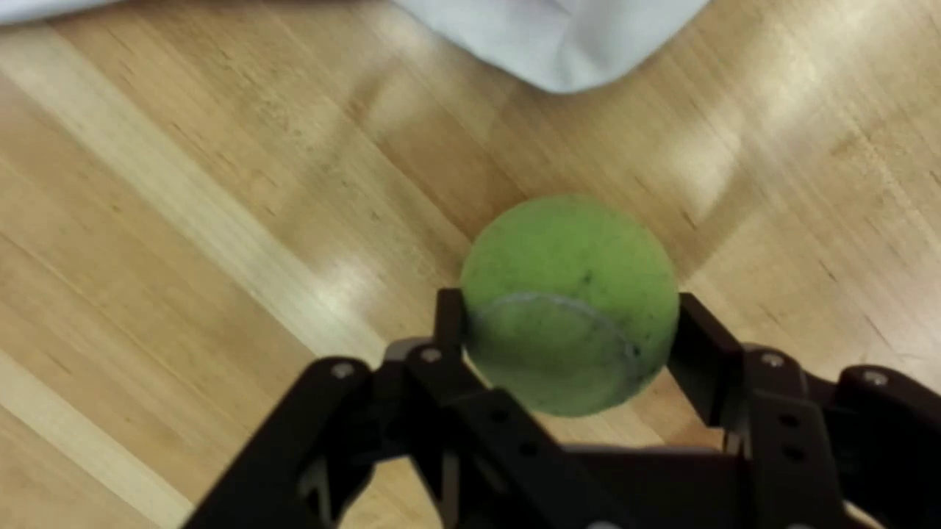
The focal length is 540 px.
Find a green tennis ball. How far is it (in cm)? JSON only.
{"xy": [567, 274], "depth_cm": 13.1}
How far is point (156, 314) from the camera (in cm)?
21.8
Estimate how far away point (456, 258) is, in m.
0.196
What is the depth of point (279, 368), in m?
0.222
